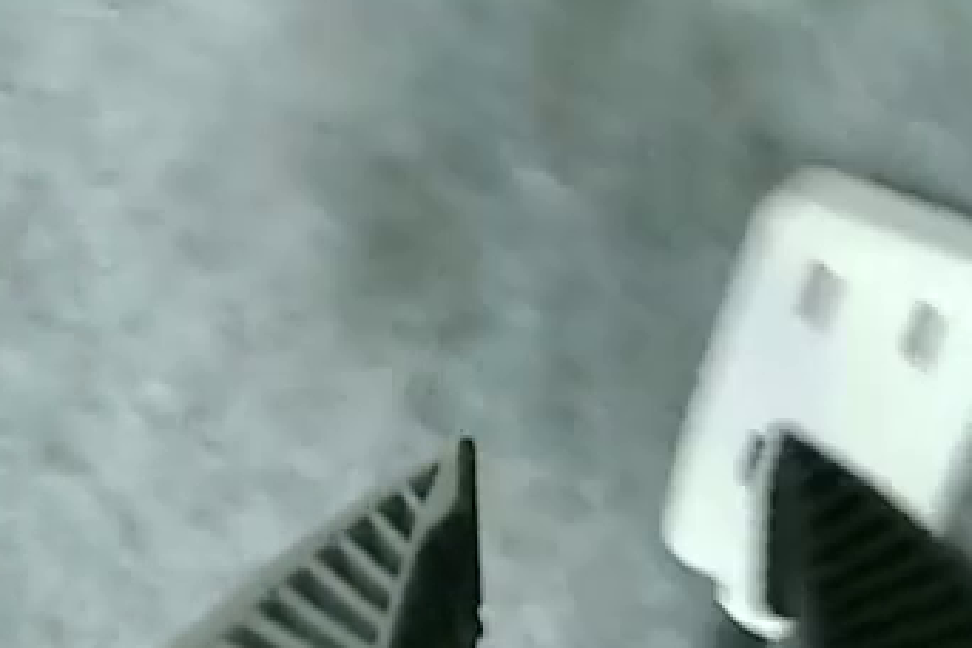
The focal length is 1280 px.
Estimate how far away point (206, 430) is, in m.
0.21
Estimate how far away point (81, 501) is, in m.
0.22
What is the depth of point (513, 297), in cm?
18.8
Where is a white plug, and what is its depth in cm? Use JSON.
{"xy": [876, 328], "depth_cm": 16.1}
